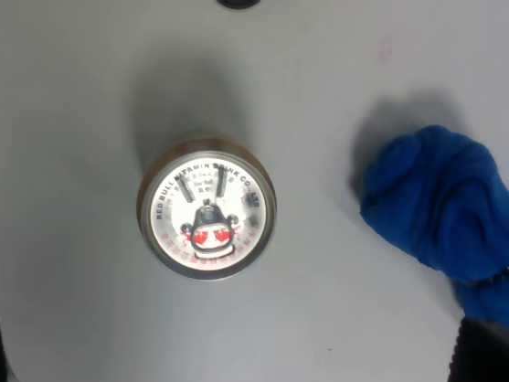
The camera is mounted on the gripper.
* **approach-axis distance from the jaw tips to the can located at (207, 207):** 126 mm
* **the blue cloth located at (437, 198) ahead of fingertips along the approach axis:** 163 mm
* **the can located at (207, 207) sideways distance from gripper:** 3 mm to the left
